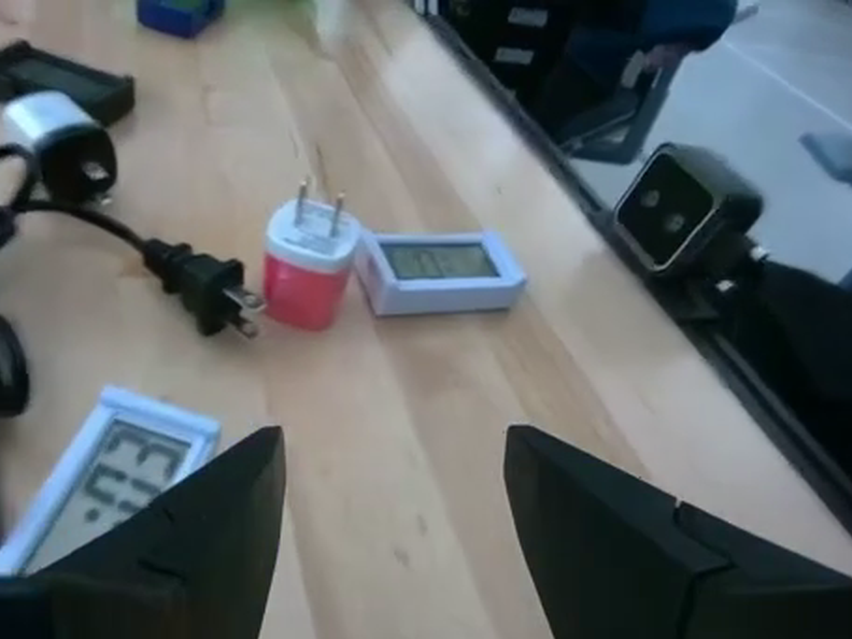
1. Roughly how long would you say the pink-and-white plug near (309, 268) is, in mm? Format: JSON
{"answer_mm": 43}
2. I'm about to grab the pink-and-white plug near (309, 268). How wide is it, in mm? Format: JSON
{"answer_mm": 29}
